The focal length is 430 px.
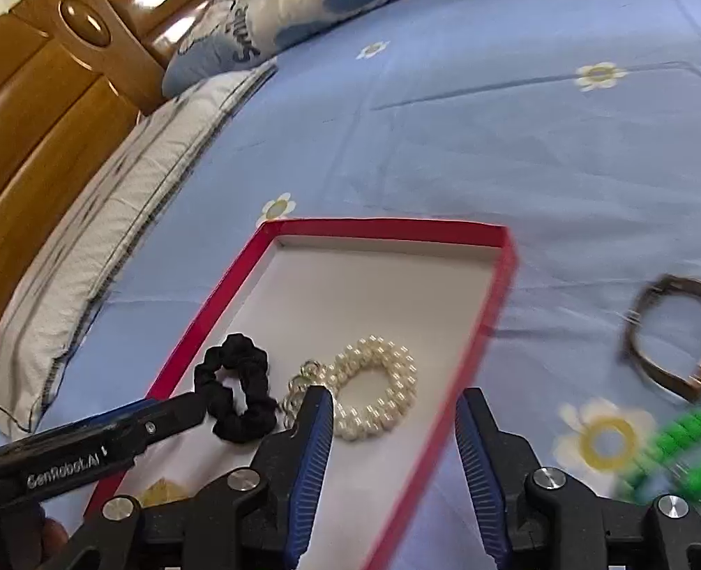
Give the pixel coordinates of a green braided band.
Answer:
(700,430)

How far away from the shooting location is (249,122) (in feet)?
2.001

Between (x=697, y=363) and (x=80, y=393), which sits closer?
(x=697, y=363)

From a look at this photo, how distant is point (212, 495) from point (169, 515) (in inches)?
0.44

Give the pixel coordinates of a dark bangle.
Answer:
(683, 336)

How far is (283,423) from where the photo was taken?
24.4cm

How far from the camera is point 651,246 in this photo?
18.9 centimetres

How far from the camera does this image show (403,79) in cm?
44.2

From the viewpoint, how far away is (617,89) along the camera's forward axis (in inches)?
10.52

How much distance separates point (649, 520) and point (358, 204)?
0.308 m

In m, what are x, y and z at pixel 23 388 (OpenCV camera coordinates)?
(-0.443, 0.135, 0.442)

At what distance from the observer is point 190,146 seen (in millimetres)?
633

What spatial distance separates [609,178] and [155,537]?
0.282 metres

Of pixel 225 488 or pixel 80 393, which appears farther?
pixel 80 393

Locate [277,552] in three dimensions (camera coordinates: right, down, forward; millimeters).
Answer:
(-14, 47, 65)

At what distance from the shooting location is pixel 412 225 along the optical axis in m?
0.265

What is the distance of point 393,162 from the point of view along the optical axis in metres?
0.352

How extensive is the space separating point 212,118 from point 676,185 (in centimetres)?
66.6

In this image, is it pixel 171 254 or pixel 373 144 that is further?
pixel 171 254
